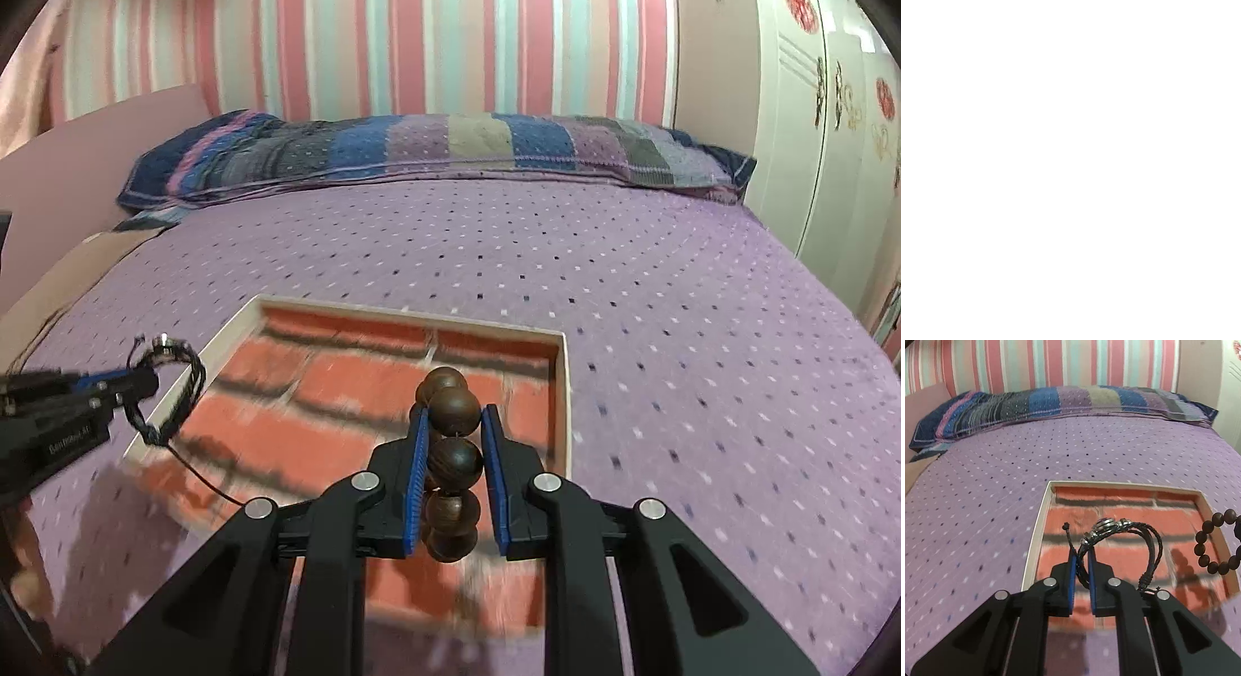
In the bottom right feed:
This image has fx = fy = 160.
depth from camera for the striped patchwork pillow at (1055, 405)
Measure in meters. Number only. 0.695
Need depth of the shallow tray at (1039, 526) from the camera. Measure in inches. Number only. 9.5
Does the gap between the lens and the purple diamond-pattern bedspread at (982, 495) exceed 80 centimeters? no
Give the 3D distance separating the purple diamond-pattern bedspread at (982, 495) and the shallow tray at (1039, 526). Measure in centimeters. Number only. 20.6
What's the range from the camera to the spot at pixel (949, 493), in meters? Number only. 0.363
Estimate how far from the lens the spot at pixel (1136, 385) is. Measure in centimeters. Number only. 106.6
